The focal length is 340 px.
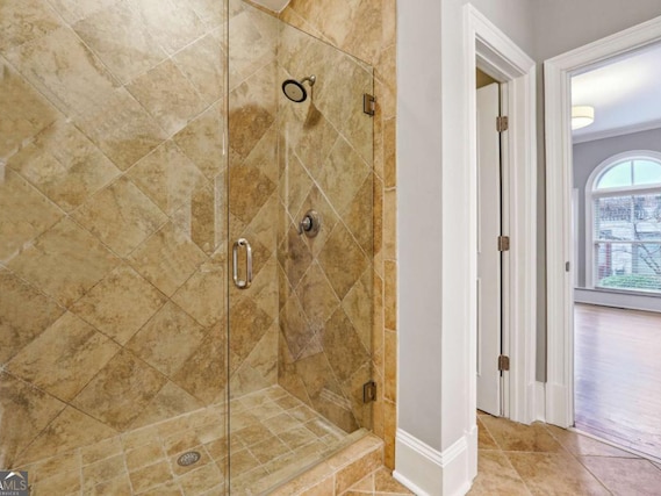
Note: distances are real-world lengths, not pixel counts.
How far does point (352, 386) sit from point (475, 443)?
59cm

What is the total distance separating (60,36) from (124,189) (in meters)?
0.78

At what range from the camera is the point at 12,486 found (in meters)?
1.19

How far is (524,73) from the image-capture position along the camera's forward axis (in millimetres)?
1935

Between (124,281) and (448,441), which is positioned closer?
(448,441)

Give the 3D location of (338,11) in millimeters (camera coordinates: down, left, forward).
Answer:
(-1317, -44, 1894)

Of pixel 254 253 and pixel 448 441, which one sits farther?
pixel 254 253

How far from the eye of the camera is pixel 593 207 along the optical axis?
231 inches

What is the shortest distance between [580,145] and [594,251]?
1.83m

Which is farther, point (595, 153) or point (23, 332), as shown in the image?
point (595, 153)

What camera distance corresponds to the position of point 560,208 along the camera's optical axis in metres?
1.97

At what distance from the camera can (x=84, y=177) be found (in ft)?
5.73

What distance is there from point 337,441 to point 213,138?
6.07 ft

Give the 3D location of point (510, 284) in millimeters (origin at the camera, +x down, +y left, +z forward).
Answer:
(208, -1034, 1975)

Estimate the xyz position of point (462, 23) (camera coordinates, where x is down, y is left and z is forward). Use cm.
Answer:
(-97, -57, 148)

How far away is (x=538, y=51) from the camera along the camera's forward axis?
2014 mm

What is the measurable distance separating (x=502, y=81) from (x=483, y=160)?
456 millimetres

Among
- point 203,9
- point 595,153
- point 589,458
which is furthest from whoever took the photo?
point 595,153

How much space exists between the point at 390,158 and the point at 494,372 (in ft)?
4.63

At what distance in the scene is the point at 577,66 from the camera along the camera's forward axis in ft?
6.19

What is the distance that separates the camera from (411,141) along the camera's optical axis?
1484 millimetres

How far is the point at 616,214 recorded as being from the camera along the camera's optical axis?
18.6 feet

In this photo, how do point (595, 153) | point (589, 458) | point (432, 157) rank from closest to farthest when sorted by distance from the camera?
point (432, 157)
point (589, 458)
point (595, 153)
